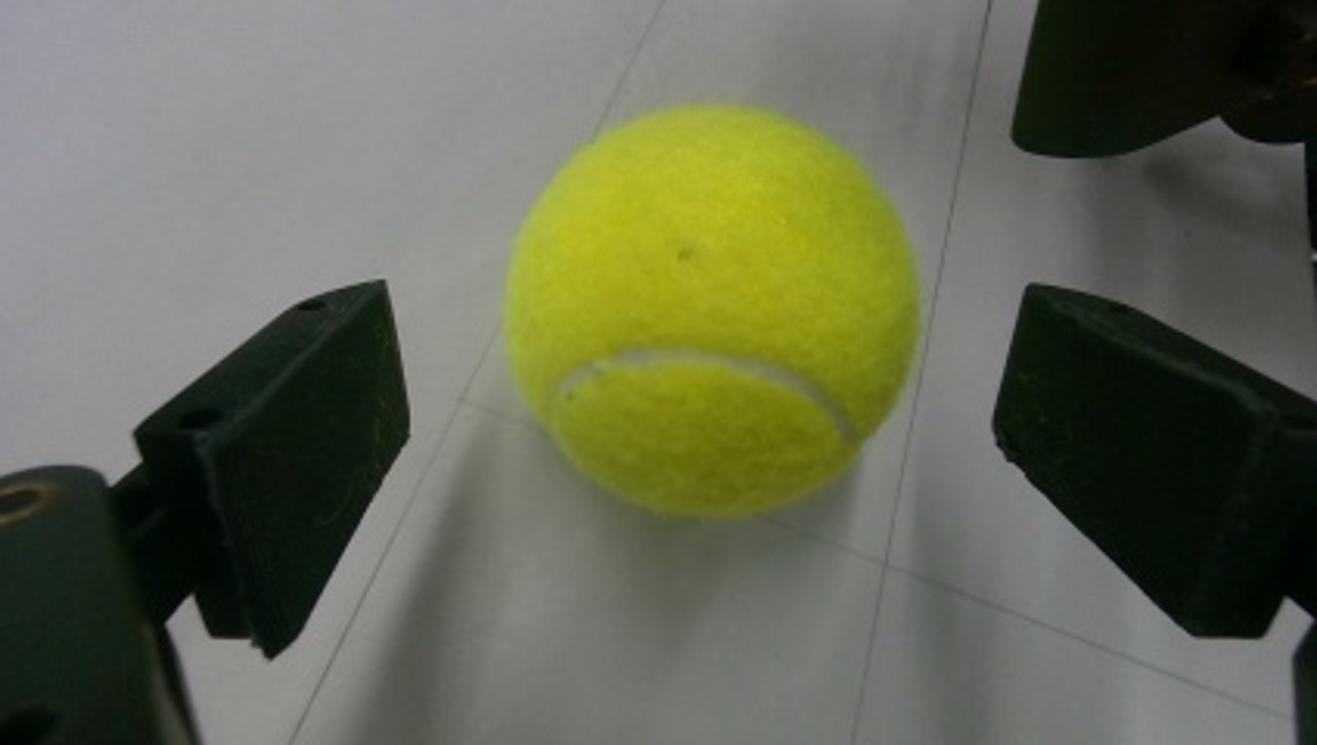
How much is the width of the tennis ball?
[A] 124 millimeters [B] 60 millimeters
B
Can you tell how far the tennis ball is from the camera?
[A] 85 millimeters [B] 45 millimeters
A
